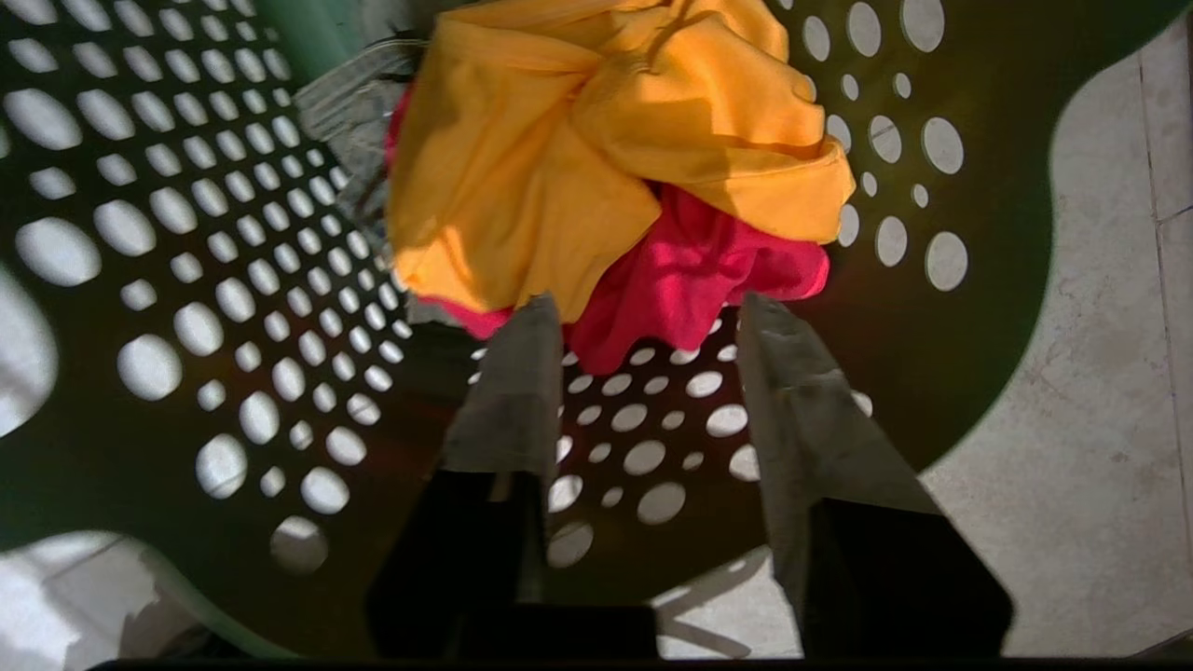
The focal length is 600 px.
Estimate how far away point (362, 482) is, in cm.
27.6
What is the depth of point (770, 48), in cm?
26.5
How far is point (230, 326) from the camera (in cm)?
24.7
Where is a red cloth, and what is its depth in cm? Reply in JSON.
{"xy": [706, 259], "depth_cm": 27.9}
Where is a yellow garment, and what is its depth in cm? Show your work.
Location: (585, 96)
Endpoints: (395, 161), (845, 161)
Size in the image = 845 - 395 = 450 px
Physical size ≈ 20.0 cm
Distance from the camera = focal length * physical size / size in the image = 600 * 20.0 / 450 = 26.7 cm
